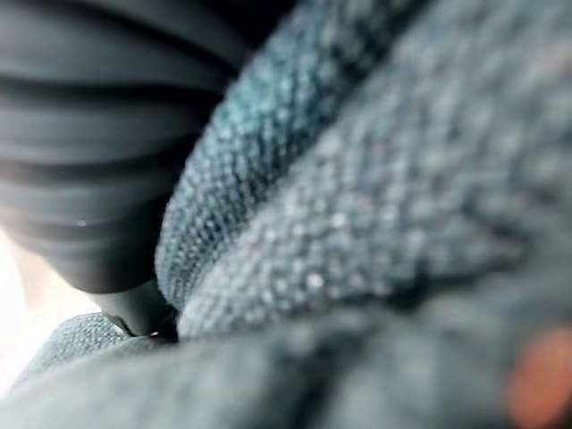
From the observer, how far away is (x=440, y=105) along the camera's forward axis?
0.128ft

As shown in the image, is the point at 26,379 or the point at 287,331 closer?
the point at 287,331

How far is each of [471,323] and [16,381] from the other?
3.85 inches

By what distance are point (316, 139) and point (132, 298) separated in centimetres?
5.6

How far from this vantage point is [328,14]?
33mm

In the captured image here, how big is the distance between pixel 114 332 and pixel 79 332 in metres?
0.020

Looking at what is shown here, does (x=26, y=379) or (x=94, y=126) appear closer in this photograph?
(x=94, y=126)

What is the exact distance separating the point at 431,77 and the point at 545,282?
3.0 centimetres

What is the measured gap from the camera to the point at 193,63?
0.033m

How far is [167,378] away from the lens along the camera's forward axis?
0.046 meters

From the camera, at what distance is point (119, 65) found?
0.030m

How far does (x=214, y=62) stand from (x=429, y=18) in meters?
0.025

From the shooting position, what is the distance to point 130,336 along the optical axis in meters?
0.073

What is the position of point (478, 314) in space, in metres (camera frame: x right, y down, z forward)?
(0.027, 0.012, 0.036)

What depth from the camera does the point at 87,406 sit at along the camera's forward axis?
0.159 ft

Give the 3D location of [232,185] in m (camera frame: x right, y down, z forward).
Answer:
(-0.007, -0.006, 0.041)

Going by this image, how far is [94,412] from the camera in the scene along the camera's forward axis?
0.047m

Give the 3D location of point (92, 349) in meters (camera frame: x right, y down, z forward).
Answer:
(-0.051, 0.034, 0.074)

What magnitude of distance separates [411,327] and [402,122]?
28 mm

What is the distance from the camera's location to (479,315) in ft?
0.119
